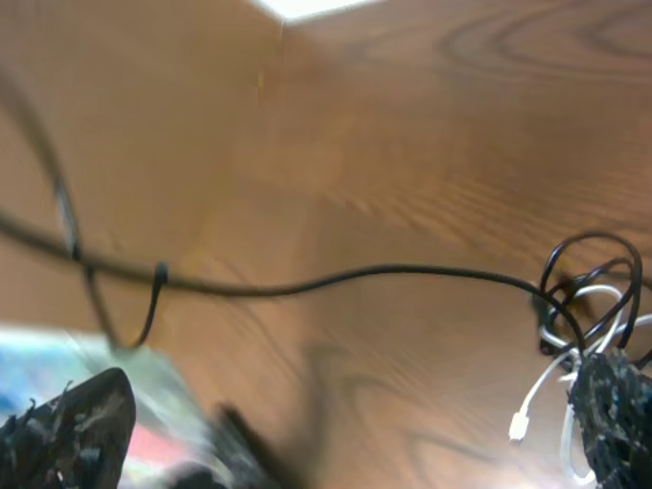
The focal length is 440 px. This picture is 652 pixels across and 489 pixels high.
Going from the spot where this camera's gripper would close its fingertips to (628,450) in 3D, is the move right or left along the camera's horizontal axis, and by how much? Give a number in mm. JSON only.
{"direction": "right", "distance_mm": 53}

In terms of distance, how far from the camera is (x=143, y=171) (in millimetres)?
921

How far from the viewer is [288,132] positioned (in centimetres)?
84.9

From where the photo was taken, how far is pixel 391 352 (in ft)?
1.719

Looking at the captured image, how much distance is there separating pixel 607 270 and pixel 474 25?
0.363 m

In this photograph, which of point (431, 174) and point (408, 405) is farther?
point (431, 174)

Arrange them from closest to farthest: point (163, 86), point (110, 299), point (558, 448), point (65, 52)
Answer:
point (558, 448) < point (65, 52) < point (163, 86) < point (110, 299)

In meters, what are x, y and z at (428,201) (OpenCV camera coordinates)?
(0.127, -0.053, 0.541)

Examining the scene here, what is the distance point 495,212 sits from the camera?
46.7 centimetres

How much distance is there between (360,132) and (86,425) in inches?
25.23

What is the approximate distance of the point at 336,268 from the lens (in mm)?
641

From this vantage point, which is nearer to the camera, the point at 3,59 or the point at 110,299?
the point at 3,59

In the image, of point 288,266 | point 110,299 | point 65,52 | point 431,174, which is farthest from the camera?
point 110,299

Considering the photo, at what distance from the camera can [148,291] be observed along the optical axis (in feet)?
3.267

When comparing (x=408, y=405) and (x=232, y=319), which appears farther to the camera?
(x=232, y=319)

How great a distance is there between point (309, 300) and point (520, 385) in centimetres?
34.1

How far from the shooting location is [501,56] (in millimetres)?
513

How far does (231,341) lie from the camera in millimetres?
806

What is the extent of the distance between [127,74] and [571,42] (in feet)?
2.519

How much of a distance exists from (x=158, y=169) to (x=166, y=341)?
392 millimetres

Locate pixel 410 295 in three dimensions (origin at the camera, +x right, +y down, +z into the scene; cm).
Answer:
(10.2, 6.1, 52.4)

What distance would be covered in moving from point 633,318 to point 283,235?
53.7 centimetres

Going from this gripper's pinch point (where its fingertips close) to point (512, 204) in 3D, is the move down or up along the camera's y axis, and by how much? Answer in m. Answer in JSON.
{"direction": "up", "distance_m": 0.076}

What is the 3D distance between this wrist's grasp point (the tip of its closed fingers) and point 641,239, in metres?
0.371

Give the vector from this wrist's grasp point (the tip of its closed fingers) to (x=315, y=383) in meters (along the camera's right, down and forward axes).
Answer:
(-0.016, 0.157, 0.514)

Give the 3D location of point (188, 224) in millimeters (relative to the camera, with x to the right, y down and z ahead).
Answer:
(-309, -44, 1003)

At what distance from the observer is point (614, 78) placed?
1.332 ft
